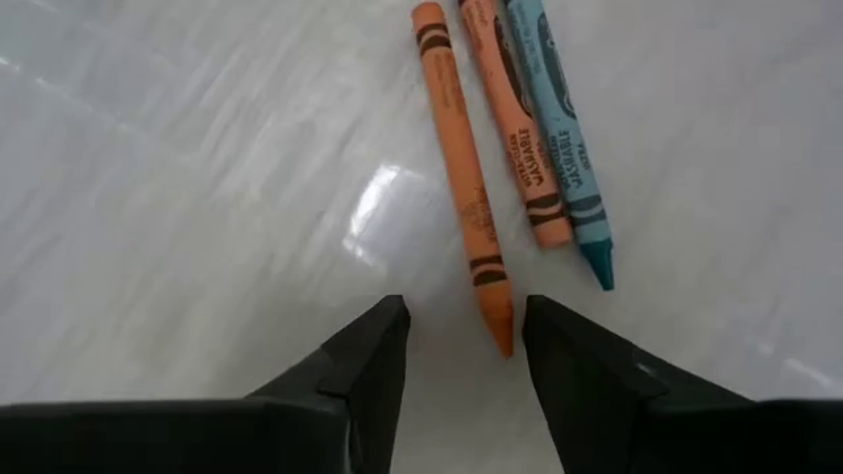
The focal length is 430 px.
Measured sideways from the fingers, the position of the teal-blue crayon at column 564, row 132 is 2cm right.
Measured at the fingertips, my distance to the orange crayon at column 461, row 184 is 3cm.
